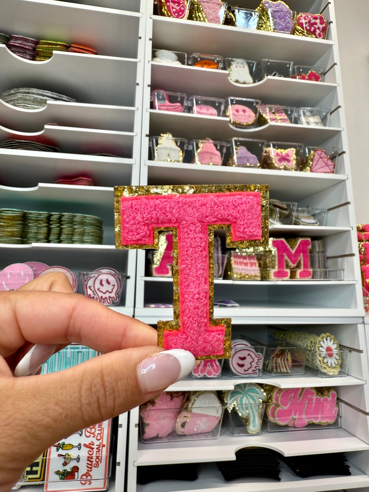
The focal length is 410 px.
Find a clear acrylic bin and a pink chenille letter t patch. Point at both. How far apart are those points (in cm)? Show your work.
Clear acrylic bin: pixel (181, 417), depth ≈ 42.1 cm
Pink chenille letter t patch: pixel (192, 249), depth ≈ 20.9 cm
Offset across the image ≈ 17.6 cm
Depth offset = 42.1 − 20.9 = 21.2 cm
Total distance = √(offset across the image² + depth offset²) = √(17.6² + 21.2²) = 27.6 cm
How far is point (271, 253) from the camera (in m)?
0.476
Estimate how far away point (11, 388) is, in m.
0.173
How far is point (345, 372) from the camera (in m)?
0.464
